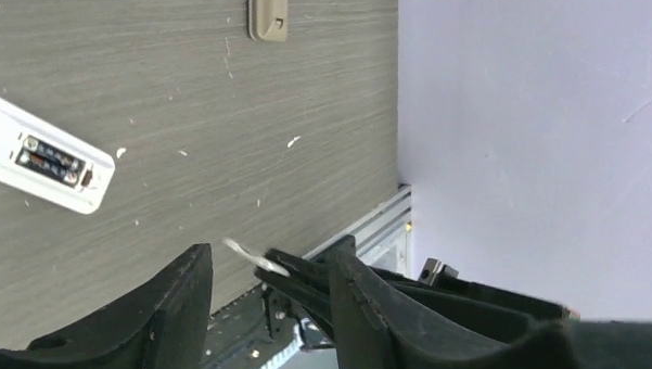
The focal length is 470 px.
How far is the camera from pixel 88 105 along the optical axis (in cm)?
34.0

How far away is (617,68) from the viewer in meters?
0.64

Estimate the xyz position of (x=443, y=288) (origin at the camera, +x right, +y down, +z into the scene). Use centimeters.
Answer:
(6.1, 5.5, 25.4)

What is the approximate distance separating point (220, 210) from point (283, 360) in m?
0.25

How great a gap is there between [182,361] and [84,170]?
10.67 inches

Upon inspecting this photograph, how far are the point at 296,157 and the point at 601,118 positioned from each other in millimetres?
420

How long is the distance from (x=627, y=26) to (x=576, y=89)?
0.297ft

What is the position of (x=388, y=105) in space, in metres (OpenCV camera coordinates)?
(0.097, -0.124, 0.760)

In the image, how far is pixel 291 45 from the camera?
21.01 inches

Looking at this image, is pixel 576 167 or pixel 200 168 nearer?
pixel 200 168

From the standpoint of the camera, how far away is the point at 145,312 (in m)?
0.08

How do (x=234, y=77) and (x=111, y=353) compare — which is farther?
(x=234, y=77)

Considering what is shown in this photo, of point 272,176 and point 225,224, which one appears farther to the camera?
point 272,176

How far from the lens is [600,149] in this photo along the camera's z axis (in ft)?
2.23

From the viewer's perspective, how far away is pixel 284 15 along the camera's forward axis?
1.579 ft

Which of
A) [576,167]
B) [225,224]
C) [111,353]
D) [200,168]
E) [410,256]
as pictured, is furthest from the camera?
[410,256]

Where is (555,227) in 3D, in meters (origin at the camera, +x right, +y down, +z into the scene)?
(0.344, 0.065, 0.743)

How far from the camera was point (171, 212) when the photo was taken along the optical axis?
0.42 m

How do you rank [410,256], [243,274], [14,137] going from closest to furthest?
[14,137] < [243,274] < [410,256]

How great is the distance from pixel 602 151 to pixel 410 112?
27.8 cm

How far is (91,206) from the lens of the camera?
33.5cm

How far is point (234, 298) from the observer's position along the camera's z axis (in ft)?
1.68

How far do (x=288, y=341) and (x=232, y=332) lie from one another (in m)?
0.11
